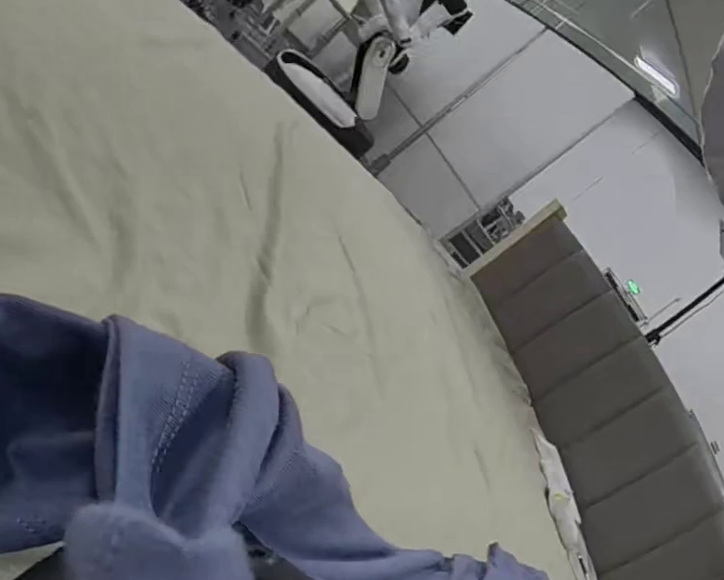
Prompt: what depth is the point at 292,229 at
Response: Somewhere near 58.6 centimetres.

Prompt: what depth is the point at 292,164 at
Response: Somewhere near 76.4 centimetres.

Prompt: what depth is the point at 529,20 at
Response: Somewhere near 371.7 centimetres.

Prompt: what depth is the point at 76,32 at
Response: Somewhere near 44.1 centimetres.

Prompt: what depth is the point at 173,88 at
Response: Somewhere near 55.5 centimetres.

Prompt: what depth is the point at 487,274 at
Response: Somewhere near 166.3 centimetres.

